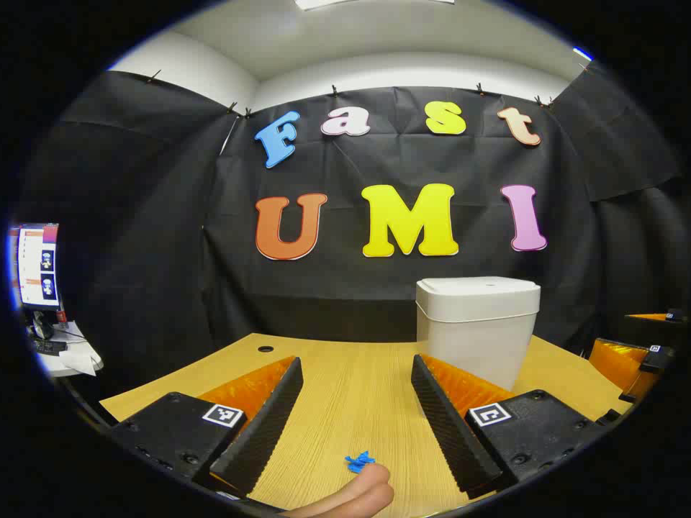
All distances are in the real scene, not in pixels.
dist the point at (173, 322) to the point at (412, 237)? 96.5 cm.
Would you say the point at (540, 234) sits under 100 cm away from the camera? Yes.
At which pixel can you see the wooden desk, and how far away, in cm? (350, 388), 43.2 cm
